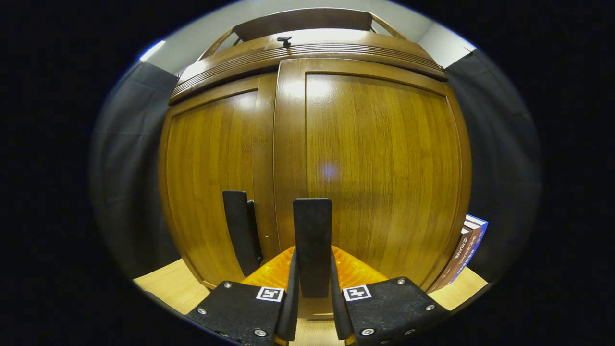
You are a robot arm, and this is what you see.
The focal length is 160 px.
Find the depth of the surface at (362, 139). Somewhere near 15.0 cm.
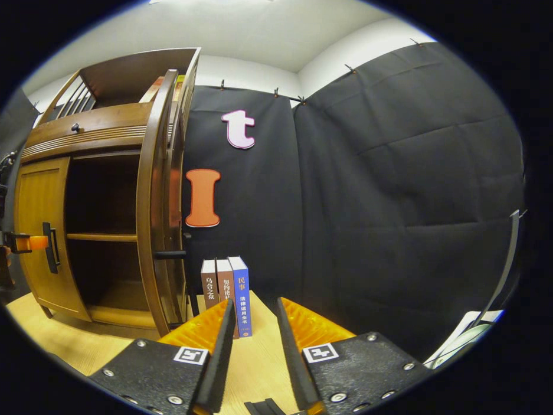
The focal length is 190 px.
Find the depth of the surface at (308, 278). Somewhere near 106.2 cm.
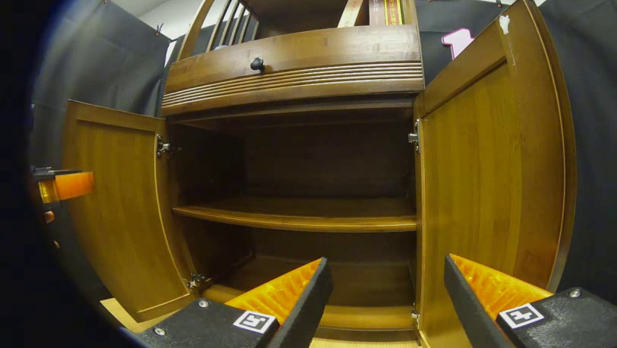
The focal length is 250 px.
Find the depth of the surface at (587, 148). Somewhere near 43.4 cm.
